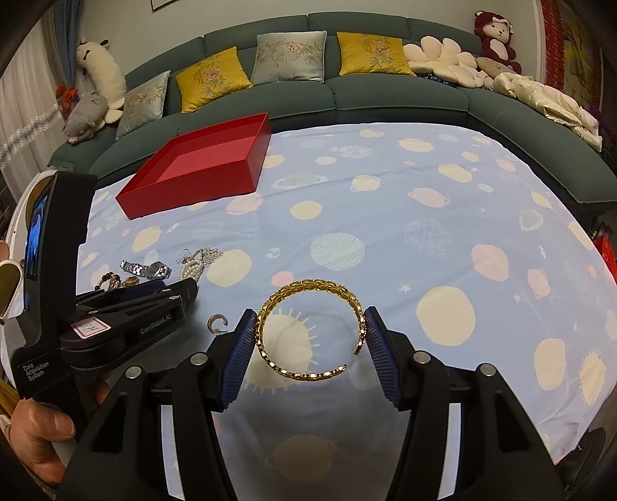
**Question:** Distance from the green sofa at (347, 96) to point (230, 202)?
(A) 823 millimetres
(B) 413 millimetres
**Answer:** A

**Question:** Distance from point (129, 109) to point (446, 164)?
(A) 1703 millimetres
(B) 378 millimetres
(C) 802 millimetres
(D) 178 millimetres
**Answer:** A

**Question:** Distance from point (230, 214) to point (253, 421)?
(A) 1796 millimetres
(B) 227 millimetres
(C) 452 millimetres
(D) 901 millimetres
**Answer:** B

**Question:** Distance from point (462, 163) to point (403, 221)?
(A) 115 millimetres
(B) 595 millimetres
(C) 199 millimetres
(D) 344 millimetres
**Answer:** C

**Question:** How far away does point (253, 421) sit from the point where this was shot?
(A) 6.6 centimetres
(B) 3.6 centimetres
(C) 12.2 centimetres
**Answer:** C

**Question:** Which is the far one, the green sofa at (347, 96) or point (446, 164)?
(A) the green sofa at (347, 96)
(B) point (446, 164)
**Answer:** A

